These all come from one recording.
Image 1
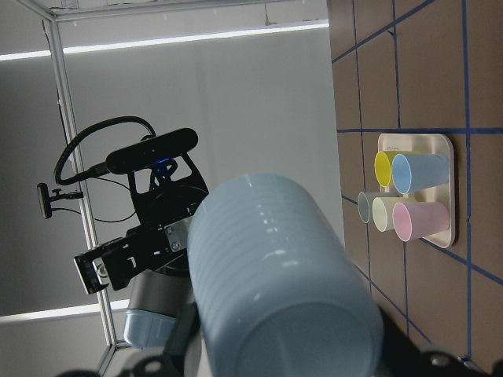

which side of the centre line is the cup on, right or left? right
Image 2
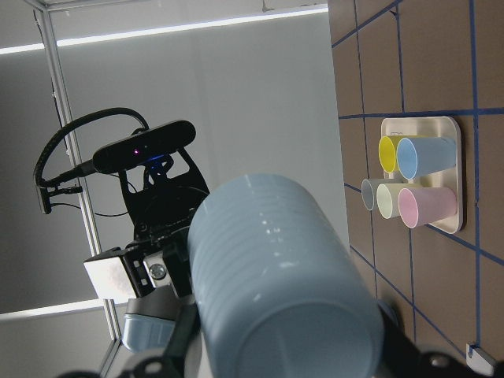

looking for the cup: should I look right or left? right
